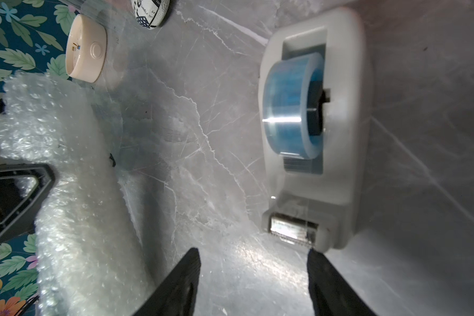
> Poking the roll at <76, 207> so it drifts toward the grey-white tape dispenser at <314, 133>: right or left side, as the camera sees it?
Left
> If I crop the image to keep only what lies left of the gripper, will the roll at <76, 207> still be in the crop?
Yes
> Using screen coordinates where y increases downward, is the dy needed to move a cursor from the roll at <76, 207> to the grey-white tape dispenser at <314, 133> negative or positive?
Negative
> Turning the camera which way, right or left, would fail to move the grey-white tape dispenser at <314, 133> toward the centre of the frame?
Left
